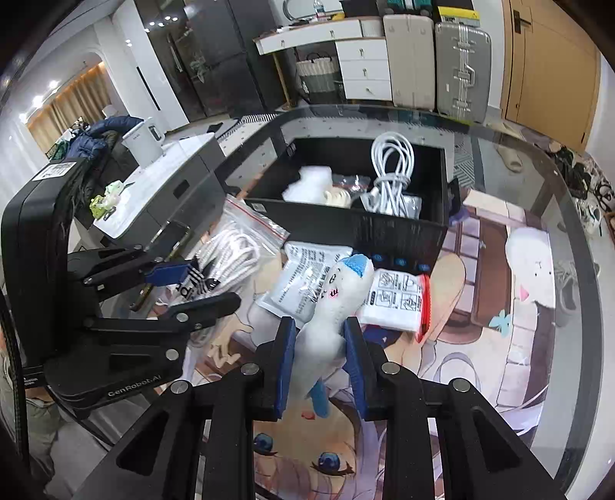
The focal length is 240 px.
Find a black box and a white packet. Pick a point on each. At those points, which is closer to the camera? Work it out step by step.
Black box: pixel (400, 244), depth ≈ 17.8 cm
White packet: pixel (295, 292), depth ≈ 20.5 cm
Depths: 17.8 < 20.5
Closer to the camera: black box
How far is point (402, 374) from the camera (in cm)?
7.0
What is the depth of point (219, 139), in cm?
163.0
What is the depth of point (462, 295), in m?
0.186
